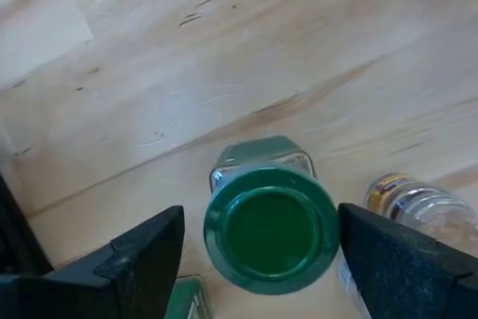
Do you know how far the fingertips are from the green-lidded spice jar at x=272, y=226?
16mm
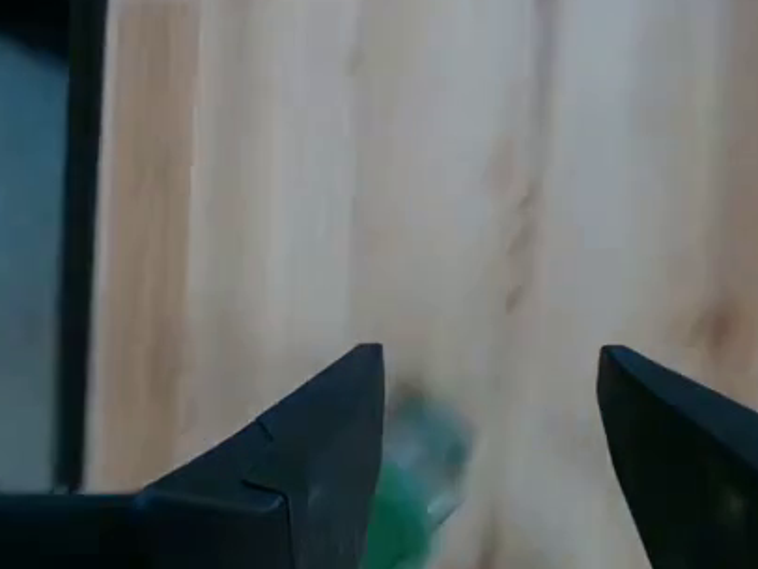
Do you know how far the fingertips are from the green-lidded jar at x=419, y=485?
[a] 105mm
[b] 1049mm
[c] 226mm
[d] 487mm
a
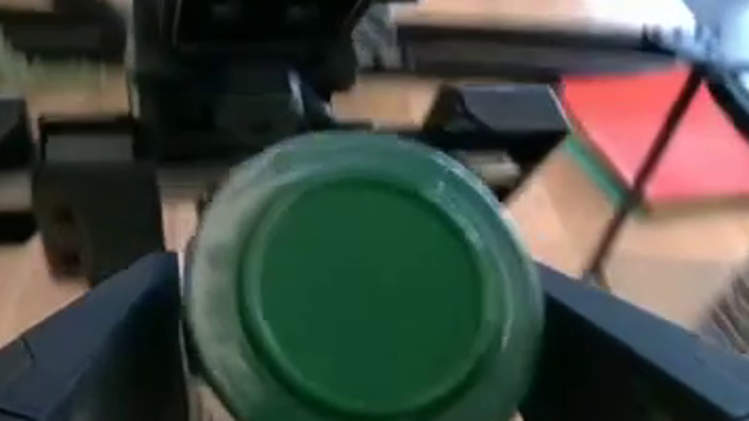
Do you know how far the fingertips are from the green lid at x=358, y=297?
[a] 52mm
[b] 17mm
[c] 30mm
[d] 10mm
c
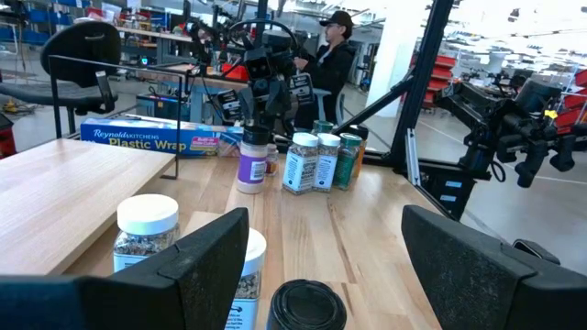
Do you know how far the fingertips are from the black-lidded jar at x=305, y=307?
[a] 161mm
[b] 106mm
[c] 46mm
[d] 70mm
b
